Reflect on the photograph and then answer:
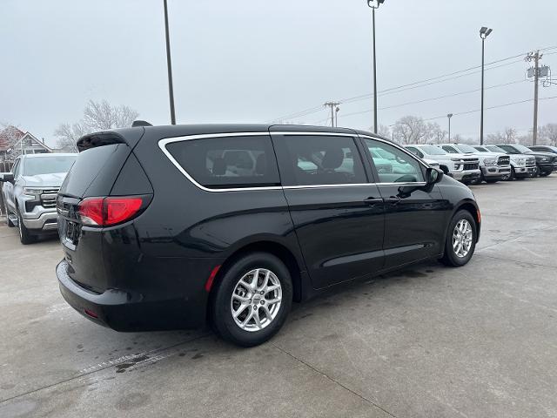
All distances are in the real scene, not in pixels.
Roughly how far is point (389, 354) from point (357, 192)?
1524 millimetres

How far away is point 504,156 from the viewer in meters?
18.1

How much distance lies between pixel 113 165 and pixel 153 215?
1.61 ft

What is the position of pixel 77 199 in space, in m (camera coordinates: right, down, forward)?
(-1.48, -0.07, 3.14)

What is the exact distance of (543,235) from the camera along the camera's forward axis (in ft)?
23.5

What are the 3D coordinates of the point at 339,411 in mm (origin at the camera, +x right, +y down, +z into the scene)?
(362, 1194, 2512)

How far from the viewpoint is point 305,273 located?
3.63m

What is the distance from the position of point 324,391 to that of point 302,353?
54 cm

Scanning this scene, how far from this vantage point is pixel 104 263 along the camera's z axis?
288cm

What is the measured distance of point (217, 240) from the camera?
10.1ft

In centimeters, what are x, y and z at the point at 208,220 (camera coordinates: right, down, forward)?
(-50, 8, 306)

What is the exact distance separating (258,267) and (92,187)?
1.35 meters

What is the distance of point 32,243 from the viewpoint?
8.30 m

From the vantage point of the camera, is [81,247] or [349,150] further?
[349,150]

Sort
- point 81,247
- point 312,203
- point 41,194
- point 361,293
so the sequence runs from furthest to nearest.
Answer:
point 41,194
point 361,293
point 312,203
point 81,247

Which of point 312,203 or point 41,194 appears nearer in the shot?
point 312,203

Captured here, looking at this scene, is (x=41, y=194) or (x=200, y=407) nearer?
(x=200, y=407)

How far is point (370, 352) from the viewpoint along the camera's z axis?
10.6 feet

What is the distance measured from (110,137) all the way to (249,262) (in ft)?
4.67

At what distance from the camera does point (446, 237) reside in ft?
16.7

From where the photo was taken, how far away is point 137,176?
2951mm

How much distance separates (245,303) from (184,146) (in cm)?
129

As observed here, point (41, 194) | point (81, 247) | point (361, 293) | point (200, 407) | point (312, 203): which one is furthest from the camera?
point (41, 194)
